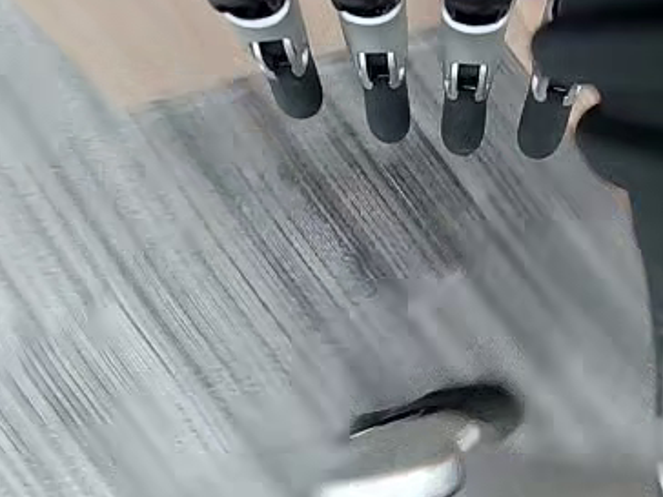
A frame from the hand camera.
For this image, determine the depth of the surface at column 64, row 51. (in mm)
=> About 675 mm
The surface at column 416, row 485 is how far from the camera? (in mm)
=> About 249 mm
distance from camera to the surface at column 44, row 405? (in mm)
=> About 609 mm
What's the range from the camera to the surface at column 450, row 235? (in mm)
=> About 609 mm
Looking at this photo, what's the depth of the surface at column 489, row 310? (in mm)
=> About 590 mm
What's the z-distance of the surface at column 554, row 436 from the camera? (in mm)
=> About 560 mm
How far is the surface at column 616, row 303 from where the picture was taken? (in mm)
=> About 580 mm
